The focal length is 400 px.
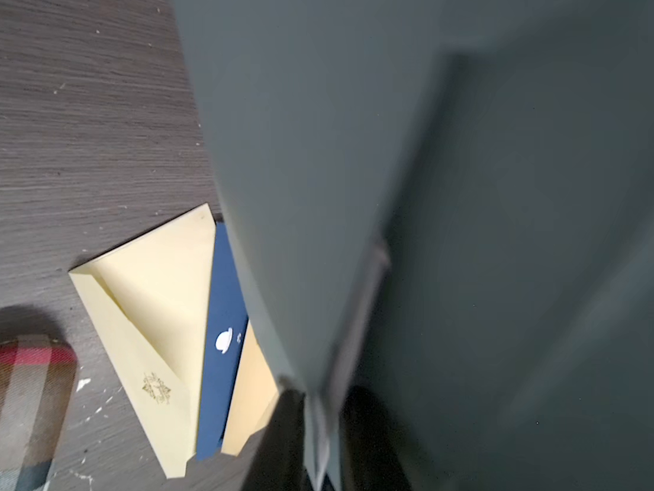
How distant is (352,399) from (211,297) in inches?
11.45

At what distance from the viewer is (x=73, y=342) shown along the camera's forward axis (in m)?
0.293

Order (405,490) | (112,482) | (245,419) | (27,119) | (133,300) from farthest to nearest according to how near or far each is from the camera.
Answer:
(245,419) → (112,482) → (133,300) → (27,119) → (405,490)

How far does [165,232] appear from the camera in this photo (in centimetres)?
31.2

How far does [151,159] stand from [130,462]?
0.243 metres

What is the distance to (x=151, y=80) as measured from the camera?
27.1 cm

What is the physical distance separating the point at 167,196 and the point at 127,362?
0.402ft

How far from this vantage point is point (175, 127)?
29.4 cm

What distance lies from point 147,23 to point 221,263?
190 millimetres

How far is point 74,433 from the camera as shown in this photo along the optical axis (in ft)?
1.034

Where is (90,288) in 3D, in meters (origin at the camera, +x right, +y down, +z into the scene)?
(-0.165, 0.027, 0.278)

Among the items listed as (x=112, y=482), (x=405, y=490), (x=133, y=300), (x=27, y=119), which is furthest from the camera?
(x=112, y=482)

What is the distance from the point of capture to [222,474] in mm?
443

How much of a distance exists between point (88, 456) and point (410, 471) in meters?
0.344

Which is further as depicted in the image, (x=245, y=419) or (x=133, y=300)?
(x=245, y=419)

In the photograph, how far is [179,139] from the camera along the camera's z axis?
0.981 feet

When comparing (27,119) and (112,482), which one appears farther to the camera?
(112,482)

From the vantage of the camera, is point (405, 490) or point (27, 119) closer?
point (405, 490)

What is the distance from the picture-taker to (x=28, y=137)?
0.233 metres

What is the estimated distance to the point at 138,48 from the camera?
259 millimetres

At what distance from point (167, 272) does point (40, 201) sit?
0.339 ft

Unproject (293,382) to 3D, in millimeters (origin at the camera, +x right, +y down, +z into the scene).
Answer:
(-10, 38, 126)

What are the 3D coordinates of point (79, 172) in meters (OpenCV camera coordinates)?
(-0.167, -0.047, 0.259)
